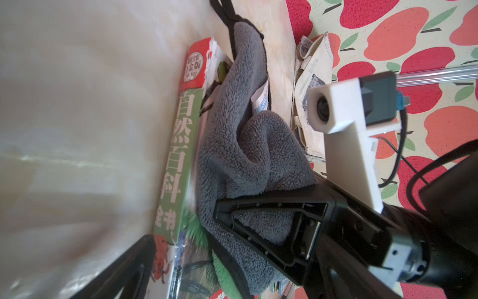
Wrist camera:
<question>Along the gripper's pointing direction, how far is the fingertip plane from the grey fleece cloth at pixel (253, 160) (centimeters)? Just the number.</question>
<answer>3.4</answer>
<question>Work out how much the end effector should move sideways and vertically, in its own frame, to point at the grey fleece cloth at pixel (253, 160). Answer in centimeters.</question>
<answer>right 1.1, up 3.0</answer>
